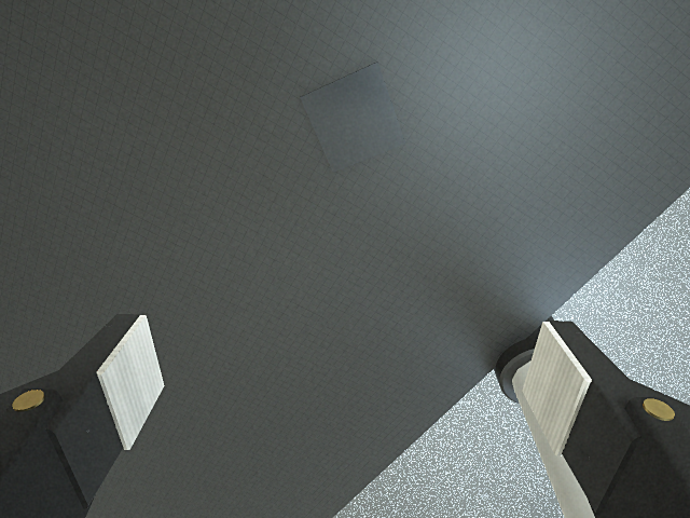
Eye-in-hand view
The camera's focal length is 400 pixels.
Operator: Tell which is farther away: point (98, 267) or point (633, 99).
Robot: Point (98, 267).
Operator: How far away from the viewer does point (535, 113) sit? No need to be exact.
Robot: 13 inches.
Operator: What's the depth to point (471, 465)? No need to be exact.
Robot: 61 inches.
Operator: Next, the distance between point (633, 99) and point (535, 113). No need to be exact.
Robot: 3 inches.
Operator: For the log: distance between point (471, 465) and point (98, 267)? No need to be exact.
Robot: 62 inches.
